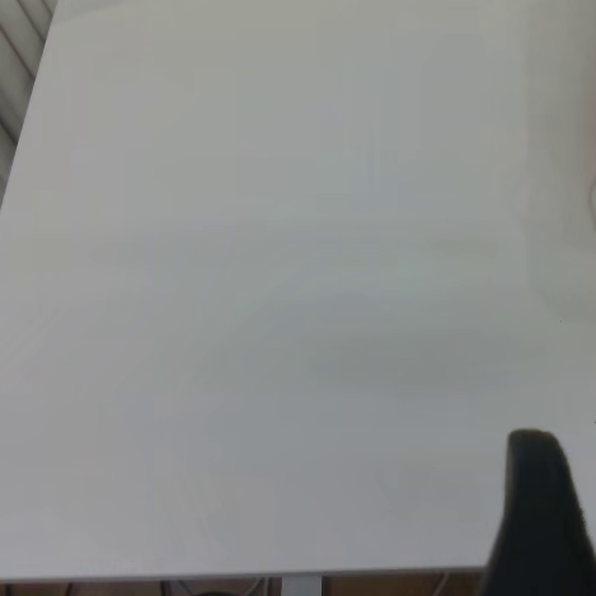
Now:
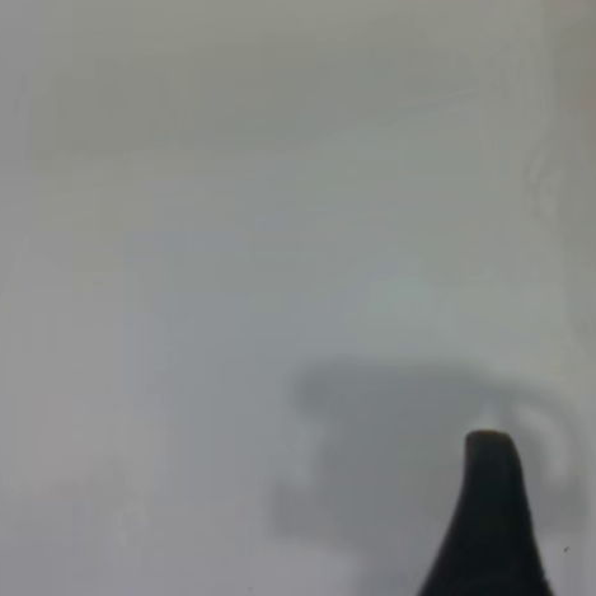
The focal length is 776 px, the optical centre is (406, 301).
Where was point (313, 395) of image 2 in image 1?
[323, 320]
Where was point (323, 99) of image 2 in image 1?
[360, 127]
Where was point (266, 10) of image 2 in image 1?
[328, 72]
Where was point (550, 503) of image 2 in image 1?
[508, 415]
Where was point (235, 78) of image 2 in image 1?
[299, 109]
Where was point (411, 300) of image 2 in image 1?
[409, 260]
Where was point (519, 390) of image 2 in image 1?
[488, 329]
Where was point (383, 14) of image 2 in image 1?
[411, 81]
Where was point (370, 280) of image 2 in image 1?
[380, 244]
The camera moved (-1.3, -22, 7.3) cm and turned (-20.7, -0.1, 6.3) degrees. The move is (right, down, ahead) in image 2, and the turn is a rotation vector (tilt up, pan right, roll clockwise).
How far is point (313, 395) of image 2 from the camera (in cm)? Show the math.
Match in image 1: (323, 320)
Lens distortion: small
Without the rotation = (323, 320) rotated by (20.7, 0.1, -6.3) degrees = (306, 40)
Disparity in y = 40 − 395 = -355 px
Pixels from centre = 40 − 301 = -261 px
Depth = (focal length × move down − pixels from centre × move ahead) ÷ disparity = (776 × (-22) − (-261) × 7.3) ÷ (-355) = (-17072 − (-1905.3)) ÷ (-355) = -15166.7 ÷ (-355) = 42.7 cm
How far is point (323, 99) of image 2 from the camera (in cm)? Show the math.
Match in image 1: (360, 127)
Lens distortion: small
Without the rotation = (360, 127) rotated by (20.7, 0.1, -6.3) degrees = (315, -201)
Disparity in y = -201 − 99 = -300 px
Pixels from centre = -201 − 301 = -502 px
Depth = (focal length × move down − pixels from centre × move ahead) ÷ disparity = (776 × (-22) − (-502) × 7.3) ÷ (-300) = (-17072 − (-3664.6)) ÷ (-300) = -13407.4 ÷ (-300) = 44.7 cm
